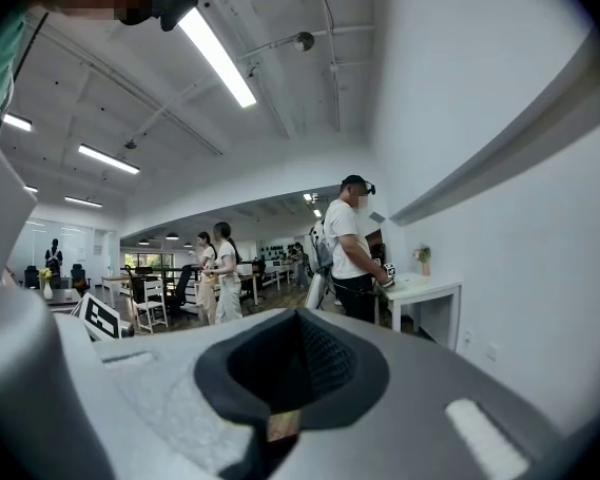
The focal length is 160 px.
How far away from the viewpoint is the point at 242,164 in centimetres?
281.8

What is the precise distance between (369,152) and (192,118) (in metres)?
3.02

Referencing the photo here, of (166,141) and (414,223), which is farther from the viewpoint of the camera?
(166,141)

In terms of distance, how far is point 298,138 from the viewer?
101.61 inches

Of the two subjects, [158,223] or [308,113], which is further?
[158,223]

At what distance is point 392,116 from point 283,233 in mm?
4081

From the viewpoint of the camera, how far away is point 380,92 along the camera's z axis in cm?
128.0

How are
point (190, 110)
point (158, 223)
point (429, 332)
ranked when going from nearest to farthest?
point (429, 332) → point (190, 110) → point (158, 223)

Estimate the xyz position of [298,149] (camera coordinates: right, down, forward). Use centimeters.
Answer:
(-1.5, -160.4, 256.7)

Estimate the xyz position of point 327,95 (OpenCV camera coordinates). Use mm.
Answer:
(420, -2140, 1833)

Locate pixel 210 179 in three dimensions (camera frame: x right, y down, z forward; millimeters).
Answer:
(-1909, -1264, 2978)

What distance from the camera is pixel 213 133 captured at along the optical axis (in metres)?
2.39

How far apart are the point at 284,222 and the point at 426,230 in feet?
12.97

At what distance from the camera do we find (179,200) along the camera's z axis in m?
3.16

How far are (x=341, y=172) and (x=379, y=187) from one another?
639 mm

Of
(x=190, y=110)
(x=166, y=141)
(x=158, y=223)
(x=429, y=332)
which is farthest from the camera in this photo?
(x=158, y=223)

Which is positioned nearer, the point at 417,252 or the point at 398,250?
the point at 417,252

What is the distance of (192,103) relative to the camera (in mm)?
1629

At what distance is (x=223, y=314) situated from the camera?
1764 millimetres

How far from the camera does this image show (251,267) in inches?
141.57

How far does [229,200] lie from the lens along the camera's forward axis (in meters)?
2.83

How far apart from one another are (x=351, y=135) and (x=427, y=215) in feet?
6.30

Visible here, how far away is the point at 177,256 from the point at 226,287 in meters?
5.02
